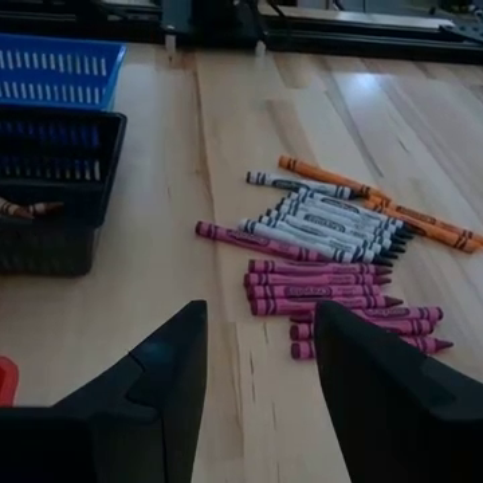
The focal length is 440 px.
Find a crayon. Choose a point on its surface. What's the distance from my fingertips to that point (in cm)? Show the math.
Where the fingertips would meet: at (261, 317), depth ≈ 10.9 cm
Crayon: at (212, 232), depth ≈ 28.4 cm
Forward = object depth - fingertip depth = 28.4 - 10.9 = 17.5 cm
Right of the fingertips ≈ -1.5 cm
Down from the fingertips ≈ -2.5 cm
Distance = √(forward² + right² + down²) = √(17.5² + (-1.5)² + (-2.5)²) = 17.7 cm
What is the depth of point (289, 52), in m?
0.532
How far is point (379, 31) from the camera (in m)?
0.577
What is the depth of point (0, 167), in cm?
29.8
